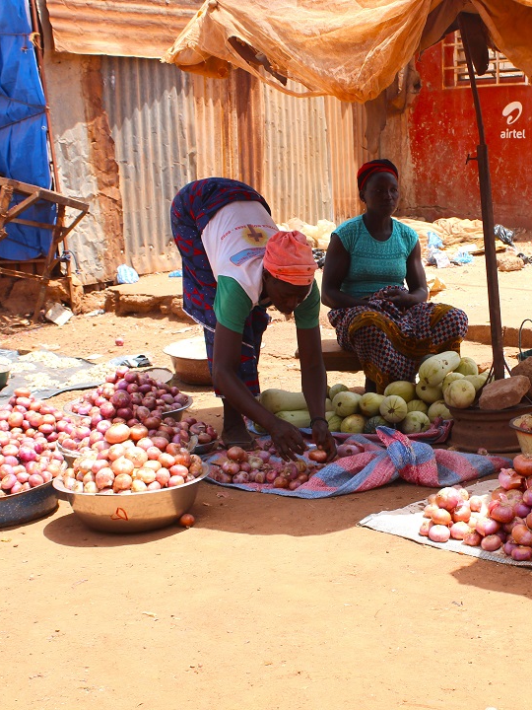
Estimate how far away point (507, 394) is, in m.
4.488
